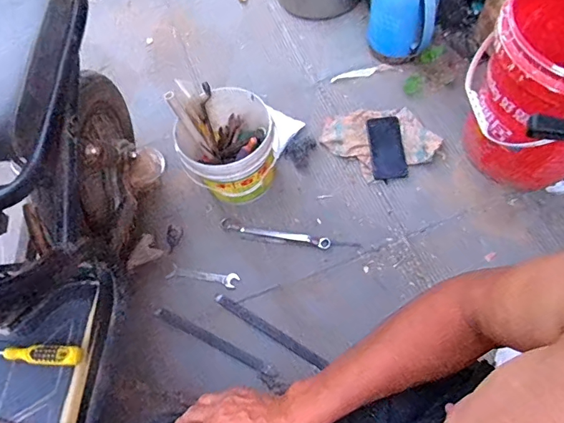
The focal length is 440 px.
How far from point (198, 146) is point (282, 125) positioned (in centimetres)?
23.7

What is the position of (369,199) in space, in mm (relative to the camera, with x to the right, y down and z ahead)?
(200, -26, 1011)

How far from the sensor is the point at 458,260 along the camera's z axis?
0.933 metres

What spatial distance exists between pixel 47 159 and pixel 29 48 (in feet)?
0.470

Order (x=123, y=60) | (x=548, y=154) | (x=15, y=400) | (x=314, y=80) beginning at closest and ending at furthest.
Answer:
(x=15, y=400) → (x=548, y=154) → (x=314, y=80) → (x=123, y=60)

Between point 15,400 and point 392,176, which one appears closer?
point 15,400

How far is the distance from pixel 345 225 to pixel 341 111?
1.063 ft

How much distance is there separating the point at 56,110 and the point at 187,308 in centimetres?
48.0

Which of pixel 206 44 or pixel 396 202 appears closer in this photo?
pixel 396 202

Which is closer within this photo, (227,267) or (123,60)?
(227,267)

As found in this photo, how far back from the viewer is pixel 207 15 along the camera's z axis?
137.2 cm

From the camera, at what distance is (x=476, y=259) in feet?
3.041

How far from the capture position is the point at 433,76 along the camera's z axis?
1132 mm

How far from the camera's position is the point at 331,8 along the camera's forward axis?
1279 mm

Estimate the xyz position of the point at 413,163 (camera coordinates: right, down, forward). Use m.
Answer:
(0.305, -0.112, 1.032)

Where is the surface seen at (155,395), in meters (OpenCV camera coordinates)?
(-0.231, 0.338, 0.807)

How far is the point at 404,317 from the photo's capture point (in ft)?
1.440

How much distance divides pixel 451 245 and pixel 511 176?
0.206 meters

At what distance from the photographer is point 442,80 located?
113.2cm

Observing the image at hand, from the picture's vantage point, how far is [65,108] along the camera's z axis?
622mm

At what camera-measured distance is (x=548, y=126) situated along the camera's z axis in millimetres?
611

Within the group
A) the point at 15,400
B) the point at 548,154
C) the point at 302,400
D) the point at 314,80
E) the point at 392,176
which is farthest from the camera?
the point at 314,80

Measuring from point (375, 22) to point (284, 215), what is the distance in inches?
21.31
